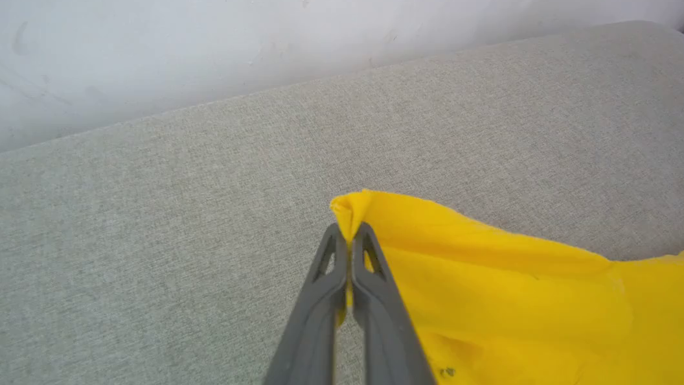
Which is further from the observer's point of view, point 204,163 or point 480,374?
point 204,163

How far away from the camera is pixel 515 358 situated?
6.20 inches

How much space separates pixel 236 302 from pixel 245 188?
0.067 m

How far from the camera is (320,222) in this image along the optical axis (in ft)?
0.620

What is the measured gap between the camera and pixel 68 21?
9.80 inches

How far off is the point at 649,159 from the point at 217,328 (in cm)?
34.5

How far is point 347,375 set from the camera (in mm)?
151

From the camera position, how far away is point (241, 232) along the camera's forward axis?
0.182 meters

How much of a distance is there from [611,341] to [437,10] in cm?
34.2

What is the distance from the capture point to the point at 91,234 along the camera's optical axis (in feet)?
0.575

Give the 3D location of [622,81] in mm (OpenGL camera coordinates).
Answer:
(288, 114, -299)

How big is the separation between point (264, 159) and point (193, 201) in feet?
0.161

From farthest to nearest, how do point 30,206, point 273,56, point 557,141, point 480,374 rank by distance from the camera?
point 273,56 > point 557,141 > point 30,206 > point 480,374

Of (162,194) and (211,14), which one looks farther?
(211,14)

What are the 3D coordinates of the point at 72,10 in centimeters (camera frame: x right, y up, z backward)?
(-20.8, 14.0, -24.2)

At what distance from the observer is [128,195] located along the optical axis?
189mm

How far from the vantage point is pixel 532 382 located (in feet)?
0.506

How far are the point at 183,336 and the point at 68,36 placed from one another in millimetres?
268

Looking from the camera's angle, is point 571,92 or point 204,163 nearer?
point 204,163

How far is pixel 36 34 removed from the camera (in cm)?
25.0

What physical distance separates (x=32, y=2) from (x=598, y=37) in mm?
533

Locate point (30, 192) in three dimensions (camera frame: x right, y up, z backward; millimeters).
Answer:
(-180, 0, -186)

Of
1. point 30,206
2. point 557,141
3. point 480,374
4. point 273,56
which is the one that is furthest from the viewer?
point 273,56
